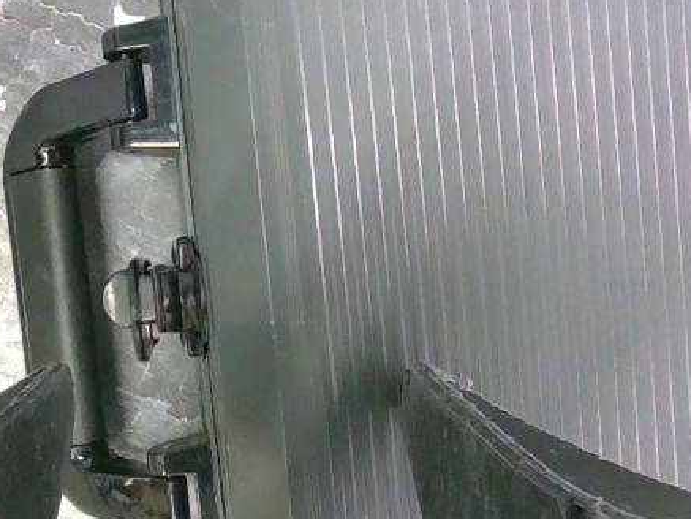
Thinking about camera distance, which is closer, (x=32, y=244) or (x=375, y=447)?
(x=375, y=447)

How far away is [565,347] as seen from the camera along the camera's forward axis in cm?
16.7

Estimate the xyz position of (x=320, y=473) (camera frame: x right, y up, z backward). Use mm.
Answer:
(-6, -47, -149)

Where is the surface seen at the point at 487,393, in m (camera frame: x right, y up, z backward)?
(0.032, -0.031, -0.161)

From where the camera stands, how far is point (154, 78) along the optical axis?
186mm

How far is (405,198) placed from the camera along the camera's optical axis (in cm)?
15.5

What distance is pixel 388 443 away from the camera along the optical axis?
154 millimetres

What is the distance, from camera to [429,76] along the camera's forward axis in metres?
0.157

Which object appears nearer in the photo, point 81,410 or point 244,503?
point 244,503

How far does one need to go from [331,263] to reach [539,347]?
0.054m

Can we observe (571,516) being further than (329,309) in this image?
No

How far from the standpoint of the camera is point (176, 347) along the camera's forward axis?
0.237 m

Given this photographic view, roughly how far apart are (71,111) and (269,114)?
8.4cm

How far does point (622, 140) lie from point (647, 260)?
0.029m

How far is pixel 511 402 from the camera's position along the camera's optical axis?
163 millimetres

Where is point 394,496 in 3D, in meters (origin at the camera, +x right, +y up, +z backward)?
(0.011, -0.053, -0.155)

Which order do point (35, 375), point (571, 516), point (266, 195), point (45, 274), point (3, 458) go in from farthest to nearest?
1. point (45, 274)
2. point (266, 195)
3. point (35, 375)
4. point (3, 458)
5. point (571, 516)

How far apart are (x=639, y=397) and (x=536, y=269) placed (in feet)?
0.135

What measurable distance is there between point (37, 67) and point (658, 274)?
0.197 meters

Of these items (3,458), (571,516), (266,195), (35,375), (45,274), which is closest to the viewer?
(571,516)

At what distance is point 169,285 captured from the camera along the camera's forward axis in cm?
19.5

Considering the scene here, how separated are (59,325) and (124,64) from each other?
8.1 centimetres

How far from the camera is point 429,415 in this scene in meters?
0.129
